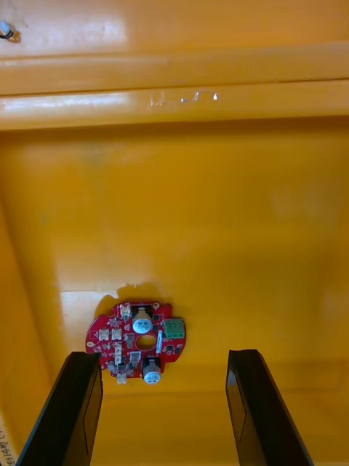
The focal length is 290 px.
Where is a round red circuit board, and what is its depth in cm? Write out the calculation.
Location: (137, 341)
Opposite edges: (86, 342), (185, 342)
Apparent span = 185 - 86 = 99 px
Real span: about 8.9 cm
Depth = focal length * real span / apparent span = 290 * 8.9 / 99 = 26.1 cm
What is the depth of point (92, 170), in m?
0.208
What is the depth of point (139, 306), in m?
0.244
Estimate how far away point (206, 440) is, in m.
0.260
